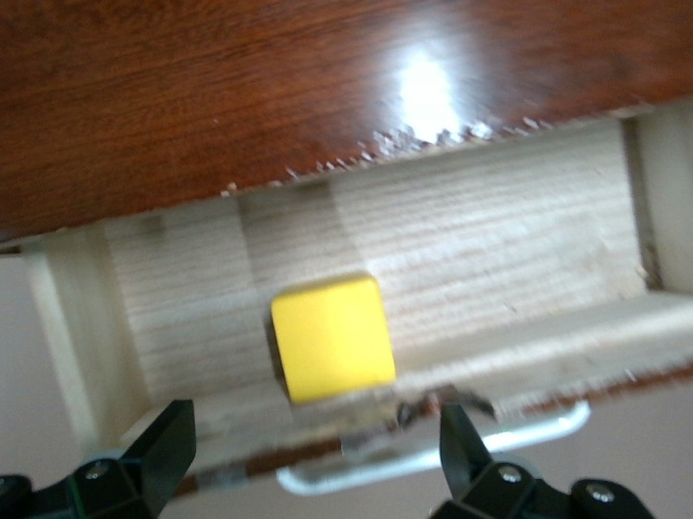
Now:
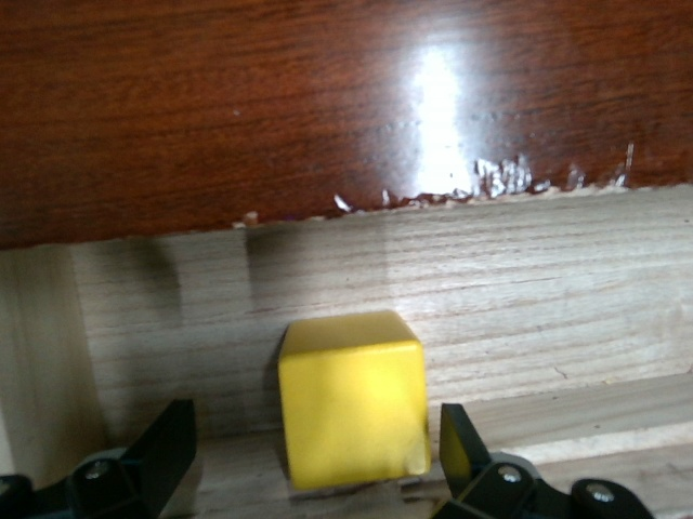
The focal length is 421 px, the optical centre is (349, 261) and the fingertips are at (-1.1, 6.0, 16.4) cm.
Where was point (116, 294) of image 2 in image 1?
[146, 279]
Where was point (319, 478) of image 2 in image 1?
[311, 389]
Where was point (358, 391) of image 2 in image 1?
[332, 321]
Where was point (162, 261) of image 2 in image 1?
[180, 249]
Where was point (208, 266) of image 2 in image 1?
[215, 249]
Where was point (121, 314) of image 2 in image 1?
[152, 294]
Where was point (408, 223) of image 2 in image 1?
[368, 198]
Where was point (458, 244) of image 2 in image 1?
[410, 211]
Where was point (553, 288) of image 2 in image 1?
[494, 237]
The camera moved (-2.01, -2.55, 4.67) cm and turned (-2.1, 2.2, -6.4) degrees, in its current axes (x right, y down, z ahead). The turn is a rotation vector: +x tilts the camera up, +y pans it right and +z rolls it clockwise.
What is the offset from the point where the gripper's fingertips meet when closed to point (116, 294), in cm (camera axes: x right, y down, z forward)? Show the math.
In image 1: (146, 279)
Lens distortion: small
Without the rotation = (146, 279) rotated by (2.1, -2.2, 6.4) degrees = (126, 240)
Parallax in y = 240 - 294 = -54 px
Pixels from centre = 240 - 261 = -21 px
Depth = (focal length * move down - pixels from centre * move ahead) / parallax = (421 * (-2.55) - (-21) * 4.67) / (-54) = (-1073.55 - (-98.07)) / (-54) = -975.48 / (-54) = 18.1 cm
Right of the camera = (x - centre x) * depth / focal length = (116 - 349) * 18.1 / 421 = -10.0 cm
Down from the camera = (y - centre y) * depth / focal length = (294 - 261) * 18.1 / 421 = 1.4 cm
From the fingertips = (right, down, depth) - fingertips = (-10.0, 1.4, 18.1) - (-1.1, 6.0, 16.4) = (-8.9, -4.6, 1.7) cm
Would the fingertips close on that exact spot? no
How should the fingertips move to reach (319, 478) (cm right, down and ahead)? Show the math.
In image 1: (311, 389)
Lens distortion: small
Without the rotation = (311, 389) rotated by (2.1, -2.2, 6.4) degrees = (282, 367)
Parallax in y = 367 - 478 = -111 px
Pixels from centre = 367 - 261 = 106 px
Depth = (focal length * move down - pixels from centre * move ahead) / parallax = (421 * (-2.55) - 106 * 4.67) / (-111) = (-1073.55 - 495.02) / (-111) = -1568.57 / (-111) = 14.1 cm
Right of the camera = (x - centre x) * depth / focal length = (319 - 349) * 14.1 / 421 = -1.0 cm
Down from the camera = (y - centre y) * depth / focal length = (478 - 261) * 14.1 / 421 = 7.3 cm
From the fingertips = (right, down, depth) - fingertips = (-1.0, 7.3, 14.1) - (-1.1, 6.0, 16.4) = (0.1, 1.3, -2.3) cm
Would the fingertips close on that exact spot? maybe
